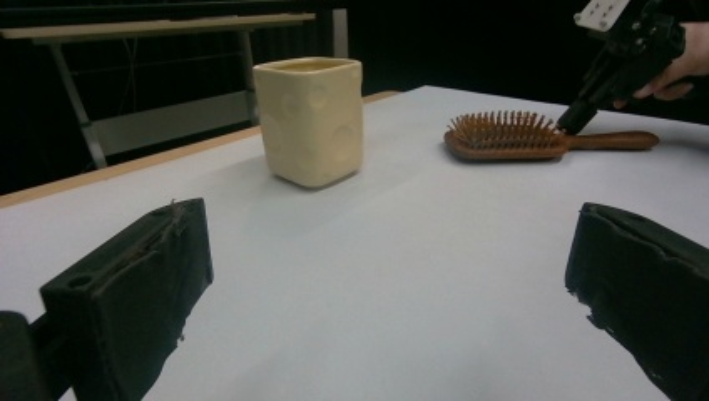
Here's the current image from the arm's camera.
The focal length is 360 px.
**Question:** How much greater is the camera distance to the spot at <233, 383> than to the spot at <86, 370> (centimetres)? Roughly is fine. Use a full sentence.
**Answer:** The front-to-back separation from the spot at <86, 370> back to the spot at <233, 383> is 11 centimeters.

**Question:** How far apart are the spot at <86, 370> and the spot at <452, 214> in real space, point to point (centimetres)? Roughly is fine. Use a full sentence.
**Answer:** The estimated distance from the spot at <452, 214> to the spot at <86, 370> is 28 centimeters.

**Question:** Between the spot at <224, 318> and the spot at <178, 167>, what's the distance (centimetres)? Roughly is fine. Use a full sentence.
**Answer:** The actual distance between the spot at <224, 318> and the spot at <178, 167> is close to 27 centimeters.

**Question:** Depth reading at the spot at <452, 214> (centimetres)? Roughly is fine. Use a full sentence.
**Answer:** The estimated depth of the spot at <452, 214> from the camera is 31 centimeters.

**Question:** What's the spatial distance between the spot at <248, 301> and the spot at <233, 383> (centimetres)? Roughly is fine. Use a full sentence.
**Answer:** Going straight from the spot at <248, 301> to the spot at <233, 383> covers 6 centimeters.

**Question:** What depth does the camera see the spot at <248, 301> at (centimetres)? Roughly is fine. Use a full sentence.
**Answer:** From the viewpoint of this photo, the spot at <248, 301> is 22 centimeters away.

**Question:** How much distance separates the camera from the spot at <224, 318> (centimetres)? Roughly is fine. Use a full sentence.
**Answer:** In this image, the depth of the spot at <224, 318> is roughly 21 centimeters.

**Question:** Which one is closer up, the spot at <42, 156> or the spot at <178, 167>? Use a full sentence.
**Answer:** Measured from the camera, the closer of the spot at <42, 156> and the spot at <178, 167> is the spot at <178, 167>.

